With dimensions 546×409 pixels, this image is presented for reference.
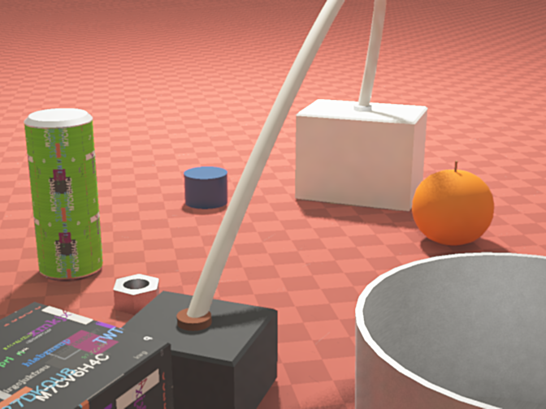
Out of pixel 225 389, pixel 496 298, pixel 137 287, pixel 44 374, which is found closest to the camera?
pixel 44 374

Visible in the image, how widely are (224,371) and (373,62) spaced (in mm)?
469

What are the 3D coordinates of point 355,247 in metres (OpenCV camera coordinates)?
(0.074, 0.038, 0.725)

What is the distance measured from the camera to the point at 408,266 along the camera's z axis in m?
0.445

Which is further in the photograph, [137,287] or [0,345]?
[137,287]

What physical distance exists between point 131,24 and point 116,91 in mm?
1064

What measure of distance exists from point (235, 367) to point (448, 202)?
1.064 feet

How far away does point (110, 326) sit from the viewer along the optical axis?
332 mm

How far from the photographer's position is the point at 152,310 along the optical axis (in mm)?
491

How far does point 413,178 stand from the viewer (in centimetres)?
81.0

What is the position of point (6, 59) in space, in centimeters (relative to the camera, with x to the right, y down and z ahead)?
(-59.5, -32.3, 177.6)

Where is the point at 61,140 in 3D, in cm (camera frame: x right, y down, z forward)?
(-16.2, -4.9, 61.0)

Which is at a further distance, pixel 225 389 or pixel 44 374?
pixel 225 389

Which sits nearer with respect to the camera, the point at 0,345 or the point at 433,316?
the point at 0,345

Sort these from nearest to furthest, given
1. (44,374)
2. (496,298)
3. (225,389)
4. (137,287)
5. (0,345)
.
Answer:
(44,374) → (0,345) → (225,389) → (496,298) → (137,287)

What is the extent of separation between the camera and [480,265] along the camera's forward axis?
46.2 centimetres

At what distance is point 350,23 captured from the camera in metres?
2.408

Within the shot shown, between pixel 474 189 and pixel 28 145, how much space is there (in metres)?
0.373

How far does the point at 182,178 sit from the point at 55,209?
304 millimetres

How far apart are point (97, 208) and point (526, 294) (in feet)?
1.139

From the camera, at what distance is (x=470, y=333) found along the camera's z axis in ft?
1.558

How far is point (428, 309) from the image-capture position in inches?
18.17

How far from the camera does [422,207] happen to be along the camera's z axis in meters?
0.709
